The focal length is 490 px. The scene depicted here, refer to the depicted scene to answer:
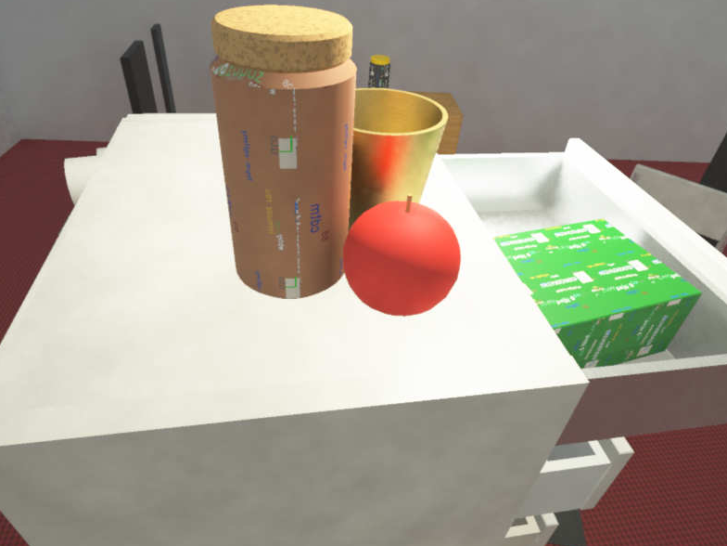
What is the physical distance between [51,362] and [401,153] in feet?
0.71

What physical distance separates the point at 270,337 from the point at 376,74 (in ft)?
4.72

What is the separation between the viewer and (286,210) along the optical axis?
9.56 inches

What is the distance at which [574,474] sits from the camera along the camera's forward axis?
0.38 meters

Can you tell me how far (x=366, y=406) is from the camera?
0.23 m

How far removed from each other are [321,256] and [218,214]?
0.12 meters

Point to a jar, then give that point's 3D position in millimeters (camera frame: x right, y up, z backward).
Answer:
[286,143], at (-35, 59, -221)

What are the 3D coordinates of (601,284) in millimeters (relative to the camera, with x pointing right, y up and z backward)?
(186, -9, -382)

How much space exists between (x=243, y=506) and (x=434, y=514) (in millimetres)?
126

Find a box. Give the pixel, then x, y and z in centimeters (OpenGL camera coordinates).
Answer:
(600,291), at (18.2, -1.4, -37.6)

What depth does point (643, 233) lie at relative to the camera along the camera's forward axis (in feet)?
1.47

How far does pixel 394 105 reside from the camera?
1.116 feet

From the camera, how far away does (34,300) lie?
0.27 metres

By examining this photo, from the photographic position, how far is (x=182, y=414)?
221 millimetres

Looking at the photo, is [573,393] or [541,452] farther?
[541,452]

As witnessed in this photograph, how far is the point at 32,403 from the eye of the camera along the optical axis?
0.727 feet

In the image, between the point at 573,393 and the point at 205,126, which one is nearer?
the point at 573,393

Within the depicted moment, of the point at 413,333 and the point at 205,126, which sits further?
the point at 205,126

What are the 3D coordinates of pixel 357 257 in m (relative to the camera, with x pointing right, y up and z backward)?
(-0.003, 0.008, -0.252)
